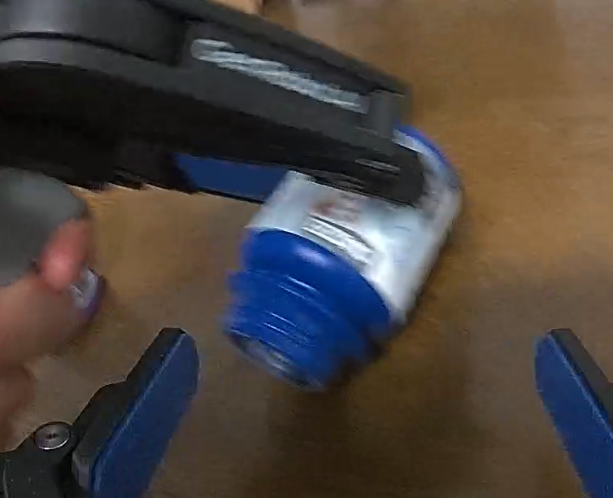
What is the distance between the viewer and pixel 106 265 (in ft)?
1.004

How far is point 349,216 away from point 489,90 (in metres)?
0.173

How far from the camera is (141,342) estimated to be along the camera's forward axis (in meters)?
0.248

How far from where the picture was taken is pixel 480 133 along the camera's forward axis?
0.257 metres

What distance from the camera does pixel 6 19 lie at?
2.50 inches

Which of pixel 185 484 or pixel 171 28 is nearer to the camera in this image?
pixel 171 28

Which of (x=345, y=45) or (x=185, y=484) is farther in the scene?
(x=345, y=45)

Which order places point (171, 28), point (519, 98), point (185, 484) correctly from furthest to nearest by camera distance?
point (519, 98)
point (185, 484)
point (171, 28)

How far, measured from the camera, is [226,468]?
18.5 centimetres

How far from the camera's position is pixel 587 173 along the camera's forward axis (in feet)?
0.687

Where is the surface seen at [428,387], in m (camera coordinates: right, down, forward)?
(0.044, 0.052, 0.177)

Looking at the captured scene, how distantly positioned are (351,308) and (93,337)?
0.177m

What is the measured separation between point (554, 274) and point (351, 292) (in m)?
0.090

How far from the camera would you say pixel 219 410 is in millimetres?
205

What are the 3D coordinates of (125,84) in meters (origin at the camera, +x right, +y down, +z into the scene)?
(-0.029, -0.025, 0.071)

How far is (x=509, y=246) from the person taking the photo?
203 millimetres

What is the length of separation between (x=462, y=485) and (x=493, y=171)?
153 mm

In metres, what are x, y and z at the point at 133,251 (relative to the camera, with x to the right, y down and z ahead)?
(-0.110, 0.003, 0.304)

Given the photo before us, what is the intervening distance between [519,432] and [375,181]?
0.098 m

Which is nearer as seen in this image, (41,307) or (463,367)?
(41,307)

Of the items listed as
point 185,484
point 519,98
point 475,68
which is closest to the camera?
point 185,484

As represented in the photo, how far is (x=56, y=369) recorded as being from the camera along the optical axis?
0.259 metres

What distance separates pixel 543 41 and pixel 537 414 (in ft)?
0.853
